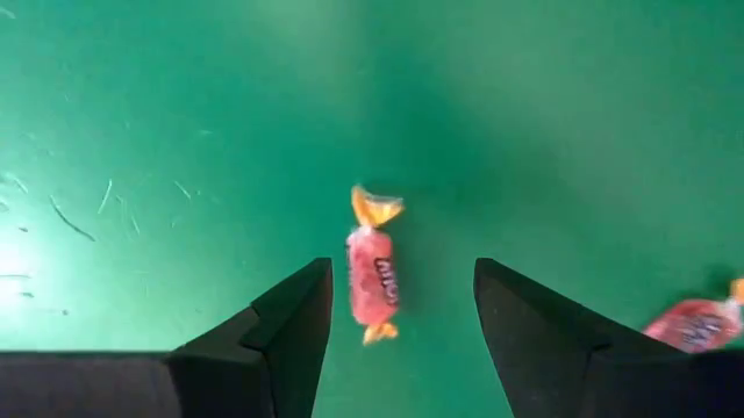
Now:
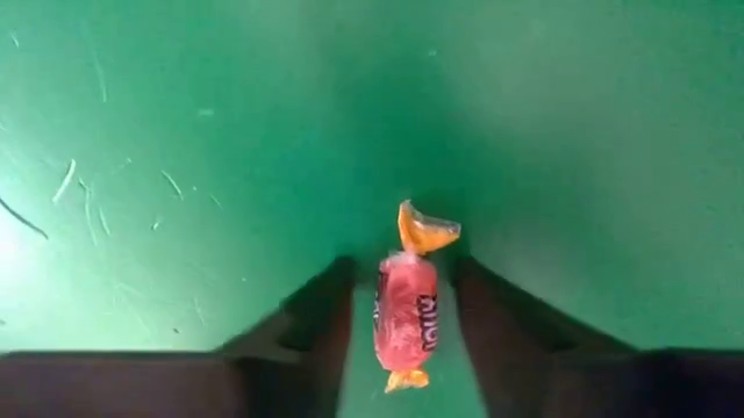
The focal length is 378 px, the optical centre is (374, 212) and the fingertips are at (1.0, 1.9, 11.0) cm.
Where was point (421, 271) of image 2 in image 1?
[376, 240]
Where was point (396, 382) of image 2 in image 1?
[371, 335]
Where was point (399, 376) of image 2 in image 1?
[373, 330]
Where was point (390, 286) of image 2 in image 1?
[353, 255]
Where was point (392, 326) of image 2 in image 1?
[359, 288]
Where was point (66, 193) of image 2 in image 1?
[107, 206]
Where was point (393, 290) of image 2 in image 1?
[355, 258]
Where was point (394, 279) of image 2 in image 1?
[355, 248]
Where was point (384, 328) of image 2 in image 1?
[354, 290]
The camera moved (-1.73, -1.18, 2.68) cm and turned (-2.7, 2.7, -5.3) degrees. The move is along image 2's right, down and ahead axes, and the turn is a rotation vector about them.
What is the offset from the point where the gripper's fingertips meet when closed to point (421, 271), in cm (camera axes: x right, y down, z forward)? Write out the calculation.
Same point in image 1: (376, 240)
Lens distortion: small
With the camera's turn undone = (376, 240) rotated by (2.7, -2.7, 5.3) degrees = (356, 221)
Parallax in x = 356 - 421 = -65 px
Pixels from centre = 356 - 374 = -18 px
Depth = (focal length × move right - pixels from centre × move ahead) / parallax = (378 × (-1.73) - (-18) × 2.68) / (-65) = (-653.94 - (-48.24)) / (-65) = -605.7 / (-65) = 9.3 cm
Right of the camera = (x - centre x) × depth / focal length = (421 - 374) × 9.3 / 378 = 1.2 cm
Down from the camera = (y - centre y) × depth / focal length = (271 - 212) × 9.3 / 378 = 1.5 cm
Offset = (right, down, depth) - fingertips = (1.2, 1.5, 9.3) - (1.0, 1.9, 11.0) = (0.2, -0.4, -1.7) cm
Would the fingertips close on that exact spot? yes
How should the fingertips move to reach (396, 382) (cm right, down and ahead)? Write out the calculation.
Same point in image 1: (371, 335)
Lens distortion: small
With the camera's turn undone = (371, 335) rotated by (2.7, -2.7, 5.3) degrees = (343, 314)
Parallax in y = 314 - 382 = -68 px
Pixels from centre = 314 - 212 = 102 px
Depth = (focal length × move down - pixels from centre × move ahead) / parallax = (378 × (-1.18) - 102 × 2.68) / (-68) = (-446.04 - 273.36) / (-68) = -719.4 / (-68) = 10.6 cm
Right of the camera = (x - centre x) × depth / focal length = (396 - 374) × 10.6 / 378 = 0.6 cm
Down from the camera = (y - centre y) × depth / focal length = (382 - 212) × 10.6 / 378 = 4.8 cm
Offset = (right, down, depth) - fingertips = (0.6, 4.8, 10.6) - (1.0, 1.9, 11.0) = (-0.4, 2.9, -0.4) cm
Would the fingertips close on that exact spot? no
